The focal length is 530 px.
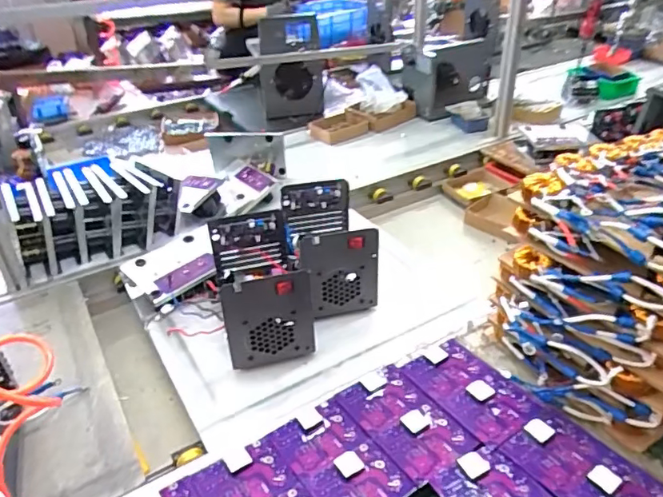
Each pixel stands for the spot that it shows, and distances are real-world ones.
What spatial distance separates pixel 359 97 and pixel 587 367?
148.4 centimetres

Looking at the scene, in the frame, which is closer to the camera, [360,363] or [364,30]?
[360,363]

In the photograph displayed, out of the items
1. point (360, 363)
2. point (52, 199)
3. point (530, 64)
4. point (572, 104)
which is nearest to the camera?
point (360, 363)

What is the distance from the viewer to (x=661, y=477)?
73.7 centimetres

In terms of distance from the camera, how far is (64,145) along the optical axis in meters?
1.96

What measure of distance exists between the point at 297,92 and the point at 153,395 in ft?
4.28

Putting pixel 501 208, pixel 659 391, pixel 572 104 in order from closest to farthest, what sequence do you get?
1. pixel 659 391
2. pixel 501 208
3. pixel 572 104

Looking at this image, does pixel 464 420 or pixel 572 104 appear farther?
pixel 572 104

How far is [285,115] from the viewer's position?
203.2cm

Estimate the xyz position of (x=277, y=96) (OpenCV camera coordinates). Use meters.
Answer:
(-0.203, -0.568, 1.988)

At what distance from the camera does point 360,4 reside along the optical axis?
262.2cm

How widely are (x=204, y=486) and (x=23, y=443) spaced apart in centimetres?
32.5

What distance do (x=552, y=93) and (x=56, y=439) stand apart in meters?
2.08

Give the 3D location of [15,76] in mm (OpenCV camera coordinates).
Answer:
(-850, -464, 1436)

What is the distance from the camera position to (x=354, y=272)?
1003 millimetres

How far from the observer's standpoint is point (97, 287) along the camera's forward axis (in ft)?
3.89

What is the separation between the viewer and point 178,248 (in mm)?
1172

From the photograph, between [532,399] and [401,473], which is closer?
[401,473]

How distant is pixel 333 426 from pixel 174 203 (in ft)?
2.46

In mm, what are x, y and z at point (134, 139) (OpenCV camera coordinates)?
(-727, -403, 1970)

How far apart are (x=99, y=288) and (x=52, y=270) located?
0.373 feet

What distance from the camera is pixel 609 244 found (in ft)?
2.33

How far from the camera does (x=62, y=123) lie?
6.564ft
